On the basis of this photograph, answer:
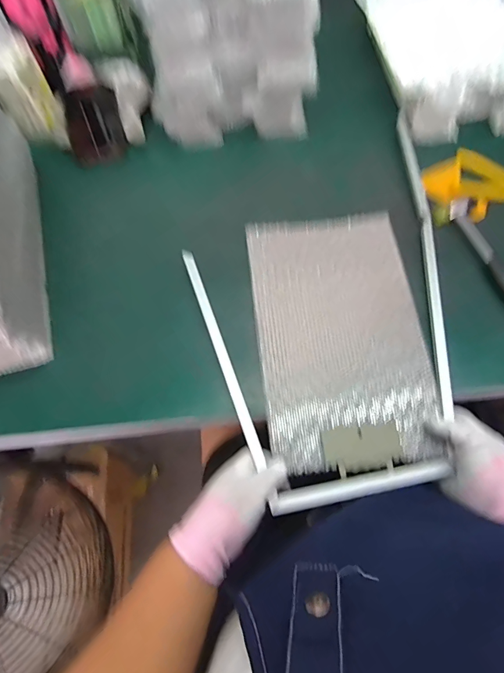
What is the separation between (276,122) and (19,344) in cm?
48.5

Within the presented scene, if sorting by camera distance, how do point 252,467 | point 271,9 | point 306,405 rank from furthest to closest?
1. point 271,9
2. point 306,405
3. point 252,467

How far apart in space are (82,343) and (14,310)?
88mm

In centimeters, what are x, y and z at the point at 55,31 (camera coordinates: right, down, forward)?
(-29.3, -45.5, 63.1)

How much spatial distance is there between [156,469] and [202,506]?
0.82m

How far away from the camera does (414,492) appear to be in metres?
0.37

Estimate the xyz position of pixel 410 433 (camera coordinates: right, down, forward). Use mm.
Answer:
(179, 110, 424)

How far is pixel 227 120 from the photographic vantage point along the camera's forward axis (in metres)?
0.64

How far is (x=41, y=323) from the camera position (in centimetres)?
49.5

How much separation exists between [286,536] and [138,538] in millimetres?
660

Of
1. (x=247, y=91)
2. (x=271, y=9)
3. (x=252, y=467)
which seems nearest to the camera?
(x=252, y=467)

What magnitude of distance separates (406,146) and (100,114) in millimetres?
575

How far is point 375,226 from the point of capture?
1.746 ft

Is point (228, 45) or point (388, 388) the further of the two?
point (228, 45)

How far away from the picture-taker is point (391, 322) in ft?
1.57

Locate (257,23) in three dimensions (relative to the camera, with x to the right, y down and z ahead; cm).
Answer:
(0.9, -39.6, 52.5)

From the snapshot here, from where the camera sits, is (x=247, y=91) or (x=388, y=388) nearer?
(x=388, y=388)

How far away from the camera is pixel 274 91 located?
0.58m

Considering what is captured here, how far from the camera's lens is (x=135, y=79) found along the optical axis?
666 mm

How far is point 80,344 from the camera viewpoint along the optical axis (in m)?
0.51

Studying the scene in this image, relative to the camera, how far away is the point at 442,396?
432 mm

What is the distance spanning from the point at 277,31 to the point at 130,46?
0.984 feet

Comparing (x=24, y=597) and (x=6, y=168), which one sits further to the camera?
(x=24, y=597)
